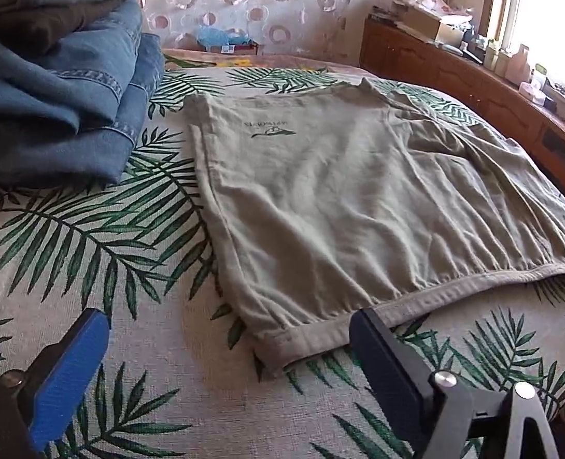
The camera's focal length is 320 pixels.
[INFO] the bed at (39, 242) z distance from camera (cm): 14.3
[INFO] farther item, the surface at (353, 130) vs the pants at (340, 201): surface at (353, 130)
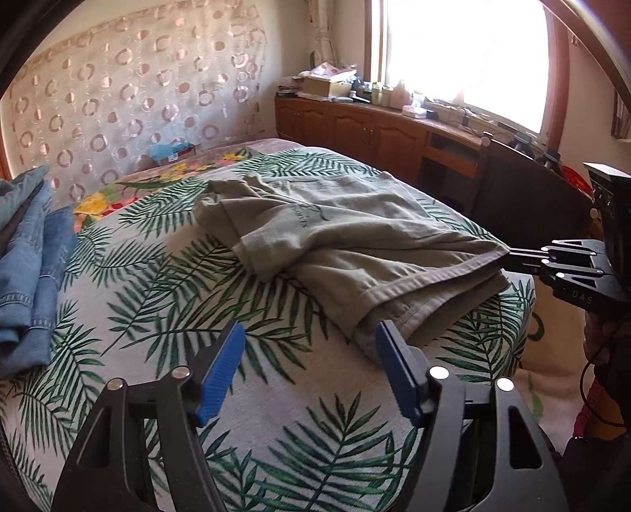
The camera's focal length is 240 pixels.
[INFO] the palm-leaf bedspread at (177, 315) z distance from camera (cm): 17.3
[INFO] farther item, the surface at (200, 317) vs the surface at (256, 99): surface at (256, 99)
